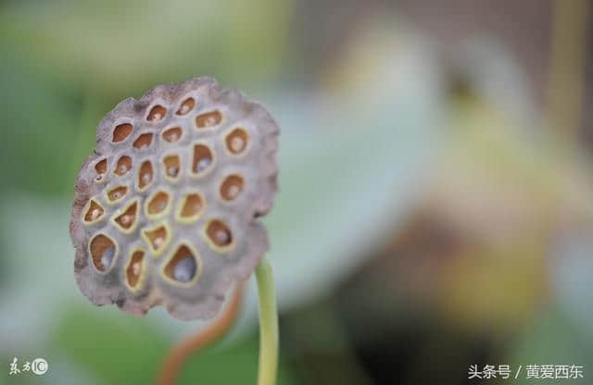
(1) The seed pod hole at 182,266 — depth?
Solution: 423 mm
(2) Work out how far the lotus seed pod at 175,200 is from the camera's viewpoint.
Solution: 422 mm
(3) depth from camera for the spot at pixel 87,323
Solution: 517 mm
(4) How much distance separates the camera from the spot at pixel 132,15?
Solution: 541 mm
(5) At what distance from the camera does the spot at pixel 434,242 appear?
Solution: 510 mm
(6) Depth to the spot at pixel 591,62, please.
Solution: 519 mm
